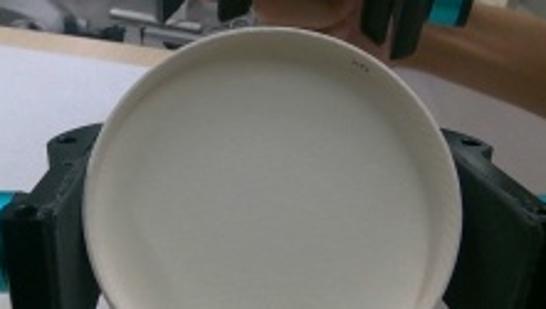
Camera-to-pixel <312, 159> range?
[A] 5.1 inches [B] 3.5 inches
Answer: [B] 3.5 inches
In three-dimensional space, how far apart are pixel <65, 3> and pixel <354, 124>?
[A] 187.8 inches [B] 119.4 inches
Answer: [B] 119.4 inches
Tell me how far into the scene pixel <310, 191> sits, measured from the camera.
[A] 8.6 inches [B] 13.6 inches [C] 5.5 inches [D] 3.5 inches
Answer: [D] 3.5 inches
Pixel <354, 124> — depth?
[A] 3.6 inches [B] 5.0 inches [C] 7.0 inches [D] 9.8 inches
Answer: [A] 3.6 inches
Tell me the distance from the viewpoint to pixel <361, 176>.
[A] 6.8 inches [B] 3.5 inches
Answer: [B] 3.5 inches
